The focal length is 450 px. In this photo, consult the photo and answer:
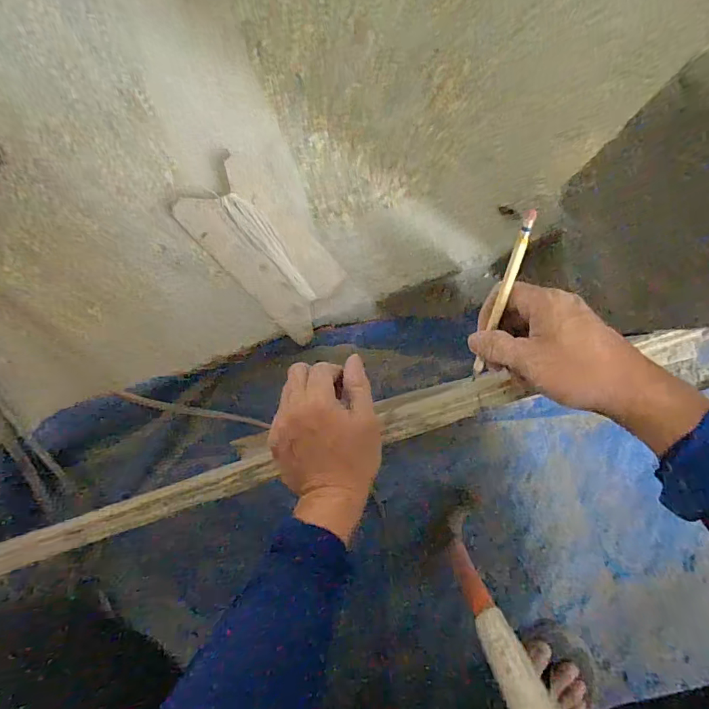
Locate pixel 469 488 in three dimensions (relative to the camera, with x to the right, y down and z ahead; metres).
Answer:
(0.136, 0.160, 0.532)

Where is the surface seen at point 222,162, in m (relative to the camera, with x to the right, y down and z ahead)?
(-0.145, -0.210, 0.495)

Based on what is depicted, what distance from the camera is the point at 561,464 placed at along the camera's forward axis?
52.4cm

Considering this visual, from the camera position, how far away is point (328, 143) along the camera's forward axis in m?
0.504

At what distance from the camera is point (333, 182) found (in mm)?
503

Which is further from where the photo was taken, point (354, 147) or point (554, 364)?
point (354, 147)

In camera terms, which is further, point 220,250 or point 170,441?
point 170,441

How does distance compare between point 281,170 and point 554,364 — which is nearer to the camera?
point 554,364

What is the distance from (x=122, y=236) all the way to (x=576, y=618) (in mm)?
703

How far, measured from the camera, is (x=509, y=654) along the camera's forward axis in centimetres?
35.4

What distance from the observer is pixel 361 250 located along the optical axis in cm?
50.8

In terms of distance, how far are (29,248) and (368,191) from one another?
41.5 cm

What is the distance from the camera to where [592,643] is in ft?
1.703

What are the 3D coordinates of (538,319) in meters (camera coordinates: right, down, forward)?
(0.133, -0.026, 0.328)

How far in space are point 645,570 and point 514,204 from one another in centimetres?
44.1

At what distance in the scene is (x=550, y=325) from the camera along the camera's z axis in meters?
0.318

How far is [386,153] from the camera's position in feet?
1.639

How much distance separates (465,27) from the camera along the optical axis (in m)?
0.478

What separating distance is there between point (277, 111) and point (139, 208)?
0.196 meters

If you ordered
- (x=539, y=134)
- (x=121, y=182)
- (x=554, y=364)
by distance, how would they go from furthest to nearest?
(x=121, y=182)
(x=539, y=134)
(x=554, y=364)

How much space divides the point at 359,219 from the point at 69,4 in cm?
43.0

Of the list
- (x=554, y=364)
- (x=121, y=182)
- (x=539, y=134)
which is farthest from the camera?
(x=121, y=182)

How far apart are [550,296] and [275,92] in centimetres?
39.1
